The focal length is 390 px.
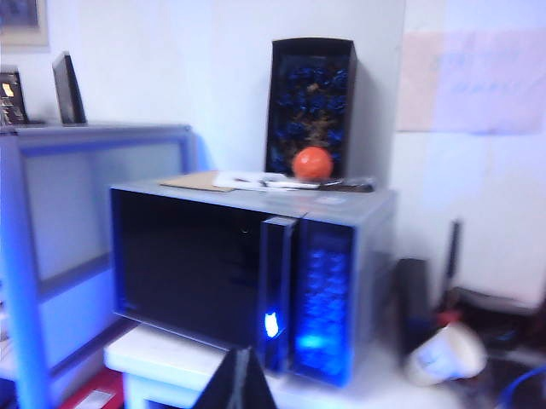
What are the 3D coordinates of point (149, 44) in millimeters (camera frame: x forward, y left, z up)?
(1236, 406, 503)

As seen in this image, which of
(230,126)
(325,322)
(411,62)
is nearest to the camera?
(325,322)

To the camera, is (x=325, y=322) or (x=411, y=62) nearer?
(x=325, y=322)

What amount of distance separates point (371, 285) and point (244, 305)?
205 mm

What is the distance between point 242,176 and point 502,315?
535mm

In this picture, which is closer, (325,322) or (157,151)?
(325,322)

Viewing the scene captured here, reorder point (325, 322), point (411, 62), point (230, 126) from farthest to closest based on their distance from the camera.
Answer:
point (230, 126)
point (411, 62)
point (325, 322)

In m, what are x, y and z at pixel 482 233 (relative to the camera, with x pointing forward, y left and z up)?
(0.883, -0.463, -0.070)

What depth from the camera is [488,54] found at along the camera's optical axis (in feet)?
2.65

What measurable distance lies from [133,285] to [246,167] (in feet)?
1.93

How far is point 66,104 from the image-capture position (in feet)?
3.06

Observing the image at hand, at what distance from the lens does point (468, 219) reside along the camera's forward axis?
884 millimetres

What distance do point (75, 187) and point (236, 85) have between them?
1.910ft

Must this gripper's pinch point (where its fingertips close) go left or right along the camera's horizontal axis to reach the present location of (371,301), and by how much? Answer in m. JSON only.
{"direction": "right", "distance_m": 0.163}

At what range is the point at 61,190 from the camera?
0.75 m

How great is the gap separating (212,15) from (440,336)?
1.04 metres

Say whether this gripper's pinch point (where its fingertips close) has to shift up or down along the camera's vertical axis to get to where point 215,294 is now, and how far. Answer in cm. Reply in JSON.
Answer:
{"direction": "down", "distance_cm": 11.2}

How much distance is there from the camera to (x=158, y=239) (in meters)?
0.67

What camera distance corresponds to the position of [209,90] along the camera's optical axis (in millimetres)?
1205

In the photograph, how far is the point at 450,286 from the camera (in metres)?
0.70

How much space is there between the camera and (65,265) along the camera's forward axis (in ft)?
2.54

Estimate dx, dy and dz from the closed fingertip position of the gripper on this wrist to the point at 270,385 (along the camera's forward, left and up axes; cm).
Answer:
(49.7, 0.2, -24.1)

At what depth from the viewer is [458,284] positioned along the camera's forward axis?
0.92 m

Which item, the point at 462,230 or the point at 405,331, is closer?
the point at 405,331

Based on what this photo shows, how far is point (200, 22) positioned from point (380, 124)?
2.038 feet

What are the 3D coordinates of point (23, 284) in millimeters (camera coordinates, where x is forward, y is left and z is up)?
(671, 438, -140)

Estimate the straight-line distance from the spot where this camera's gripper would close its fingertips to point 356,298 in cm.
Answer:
46.4
